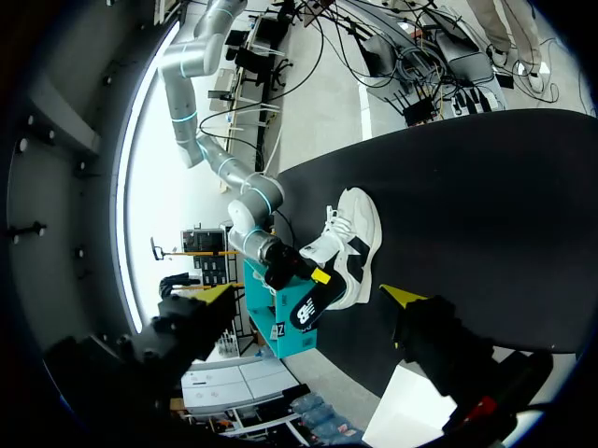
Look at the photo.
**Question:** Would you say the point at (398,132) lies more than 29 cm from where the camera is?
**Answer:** yep

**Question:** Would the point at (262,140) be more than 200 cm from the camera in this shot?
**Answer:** yep

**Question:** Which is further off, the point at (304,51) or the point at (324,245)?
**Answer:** the point at (304,51)

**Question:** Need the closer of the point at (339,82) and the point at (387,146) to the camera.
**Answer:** the point at (387,146)

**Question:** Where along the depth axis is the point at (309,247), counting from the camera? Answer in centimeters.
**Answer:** 39.8 cm

